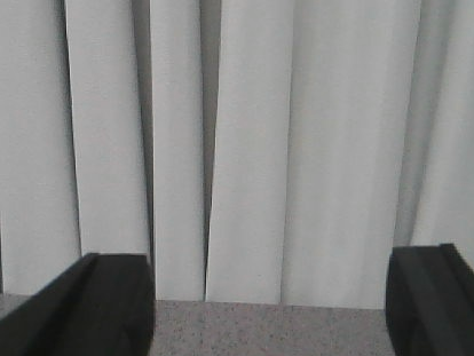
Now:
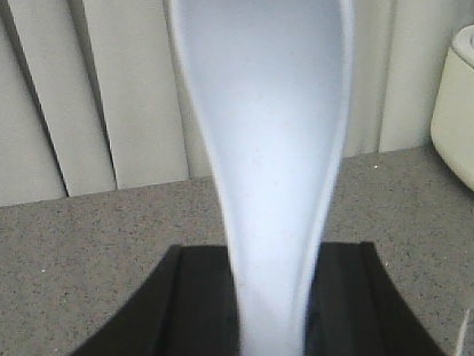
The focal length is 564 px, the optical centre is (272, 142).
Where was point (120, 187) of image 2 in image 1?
[208, 299]
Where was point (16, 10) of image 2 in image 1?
[157, 99]
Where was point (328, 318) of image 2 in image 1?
on the gripper
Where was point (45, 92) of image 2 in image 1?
[161, 182]
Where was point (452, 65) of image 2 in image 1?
out of view
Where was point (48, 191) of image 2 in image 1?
hidden
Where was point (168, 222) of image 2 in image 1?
[254, 344]
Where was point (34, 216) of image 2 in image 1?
hidden
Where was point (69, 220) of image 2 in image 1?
hidden
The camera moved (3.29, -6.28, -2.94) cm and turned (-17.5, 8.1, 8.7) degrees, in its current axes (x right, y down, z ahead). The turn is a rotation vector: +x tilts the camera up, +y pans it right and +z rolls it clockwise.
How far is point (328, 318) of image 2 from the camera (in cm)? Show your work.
Match in image 1: it moves with the camera, so can't triangulate
Depth ≈ 8.8 cm
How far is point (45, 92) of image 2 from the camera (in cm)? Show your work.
Match in image 1: (161, 182)
Lens distortion: small
With the camera's turn undone = (161, 182) rotated by (17.5, -8.1, -8.7) degrees = (66, 30)
Parallax in y = 30 − 92 = -62 px
Pixels from centre = 30 − 142 = -112 px
Depth = (focal length × move down − pixels from centre × move ahead) / parallax = (564 × (-6.28) − (-112) × (-2.94)) / (-62) = (-3541.92 − 329.28) / (-62) = -3871.2 / (-62) = 62.4 cm
